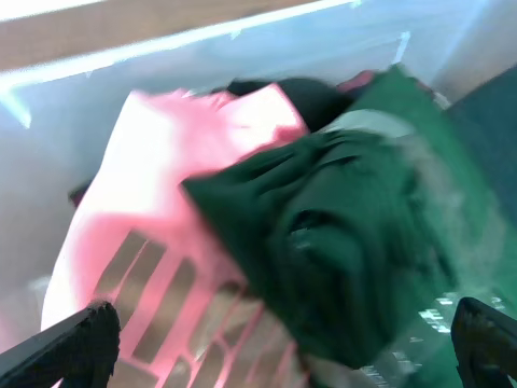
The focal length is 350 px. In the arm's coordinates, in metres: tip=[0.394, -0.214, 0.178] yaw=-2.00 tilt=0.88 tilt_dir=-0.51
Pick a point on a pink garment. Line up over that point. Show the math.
Pink garment: pixel (142, 258)
Spot straight below the gripper: (262, 329)
Offset right in the image ≈ -0.052 m
Offset up in the image ≈ 0.027 m
Image right, in the arm's axes = (cos(yaw), sin(yaw)) = (cos(-2.00), sin(-2.00)) = (-0.416, -0.909)
Image up, in the arm's axes = (-sin(yaw), cos(yaw)) = (0.909, -0.416)
Move = offset right × image right + offset up × image up = -0.052 × (-0.416, -0.909) + 0.027 × (0.909, -0.416) = (0.046, 0.036) m
Goal = tip + move = (0.394, -0.214) + (0.046, 0.036) = (0.440, -0.178) m
Distance to move = √(0.046² + 0.036²) = 0.058 m
Lined up already (within 0.02 m)? 0.058 ≥ 0.02, so no
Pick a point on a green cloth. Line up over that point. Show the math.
Green cloth: pixel (365, 233)
Spot straight below the gripper: (262, 329)
Offset right in the image ≈ 0.036 m
Offset up in the image ≈ 0.033 m
Image right, in the arm's axes = (cos(yaw), sin(yaw)) = (cos(-2.00), sin(-2.00)) = (-0.416, -0.909)
Image up, in the arm's axes = (-sin(yaw), cos(yaw)) = (0.909, -0.416)
Move = offset right × image right + offset up × image up = 0.036 × (-0.416, -0.909) + 0.033 × (0.909, -0.416) = (0.015, -0.046) m
Goal = tip + move = (0.394, -0.214) + (0.015, -0.046) = (0.409, -0.260) m
Distance to move = √(0.015² + (-0.046)²) = 0.048 m
Lined up already (within 0.02 m)? 0.048 ≥ 0.02, so no
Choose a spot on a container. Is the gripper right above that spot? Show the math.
Container: pixel (23, 123)
Spot straight below the gripper: (262, 329)
Offset right in the image ≈ -0.127 m
Offset up in the image ≈ 0.097 m
Image right, in the arm's axes = (cos(yaw), sin(yaw)) = (cos(-2.00), sin(-2.00)) = (-0.416, -0.909)
Image up, in the arm's axes = (-sin(yaw), cos(yaw)) = (0.909, -0.416)
Move = offset right × image right + offset up × image up = -0.127 × (-0.416, -0.909) + 0.097 × (0.909, -0.416) = (0.141, 0.075) m
Goal = tip + move = (0.394, -0.214) + (0.141, 0.075) = (0.535, -0.139) m
Distance to move = √(0.141² + 0.075²) = 0.160 m
Lined up (within 0.02 m)? 0.160 ≥ 0.02, so no
